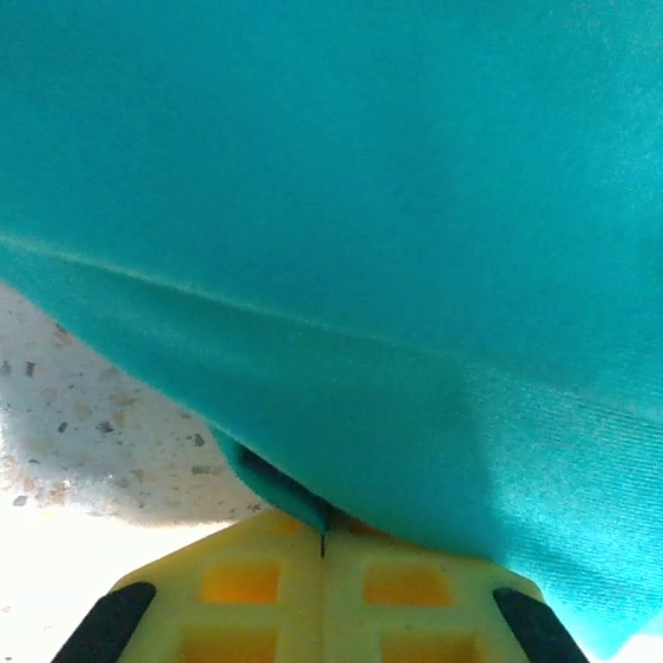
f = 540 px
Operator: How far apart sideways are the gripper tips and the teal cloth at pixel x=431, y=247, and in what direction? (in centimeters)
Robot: 1.3cm to the right
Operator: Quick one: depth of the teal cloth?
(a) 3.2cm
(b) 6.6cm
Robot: b
